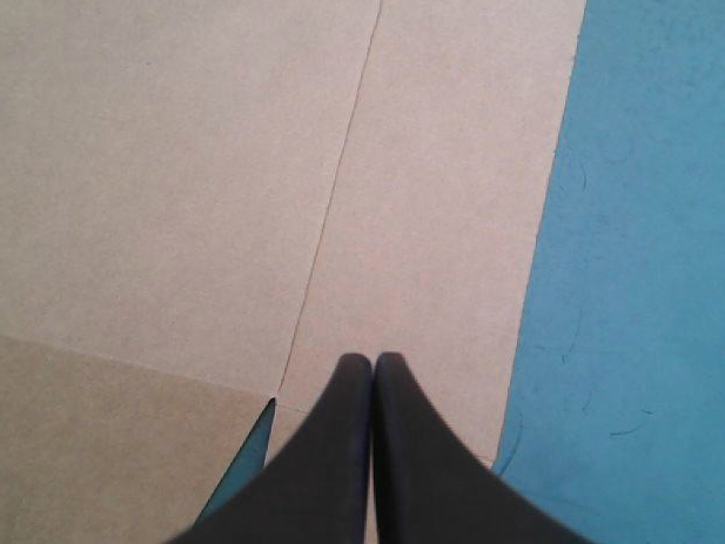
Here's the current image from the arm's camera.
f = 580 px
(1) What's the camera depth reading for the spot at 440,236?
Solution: 27.3 centimeters from the camera.
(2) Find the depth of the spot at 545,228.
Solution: I'd say 27.5 centimeters.
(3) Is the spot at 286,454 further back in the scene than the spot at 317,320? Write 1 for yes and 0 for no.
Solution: 0
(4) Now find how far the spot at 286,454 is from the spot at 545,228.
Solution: ~22.0 centimeters
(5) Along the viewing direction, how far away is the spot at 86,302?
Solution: 26.3 centimeters from the camera.
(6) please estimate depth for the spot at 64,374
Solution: Somewhere near 25.9 centimeters.
